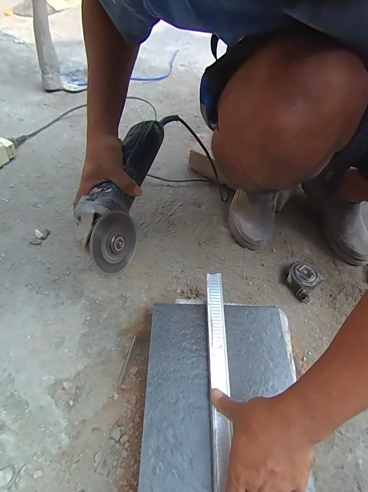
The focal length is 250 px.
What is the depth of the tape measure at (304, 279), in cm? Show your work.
Edge pixels: (315, 267), (295, 296)
Actual size ≈ 7.8 cm
Size in the image = √((315 - 295)² + (296 - 267)²) = 35 px
Depth = focal length × actual size / size in the image = 250 × 7.8 / 35 = 55.7 cm
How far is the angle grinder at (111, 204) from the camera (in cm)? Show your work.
Edge pixels: (144, 121), (106, 273)
Actual size ≈ 25.3 cm
Size in the image = √((144 - 106)² + (273 - 121)²) = 157 px
Depth = focal length × actual size / size in the image = 250 × 25.3 / 157 = 40.3 cm
